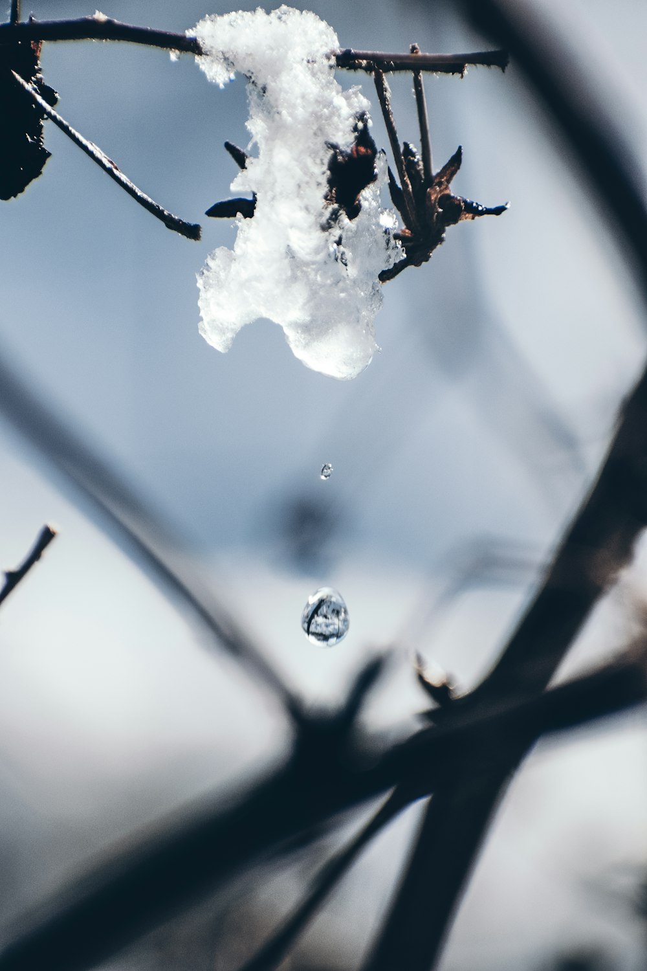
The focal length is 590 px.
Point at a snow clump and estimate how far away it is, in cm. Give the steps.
Pixel: (291, 198)
Edge pixels: (274, 11), (318, 370)
Size in pixels = √((318 - 274)² + (370 - 11)²) = 362 px
Actual size ≈ 2.7 cm
Distance from the camera = focal length · actual size / size in pixels = 590 · 2.7 / 362 = 4.4 cm
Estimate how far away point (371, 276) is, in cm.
4.6
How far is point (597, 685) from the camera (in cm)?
3.9
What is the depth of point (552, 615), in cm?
4.9
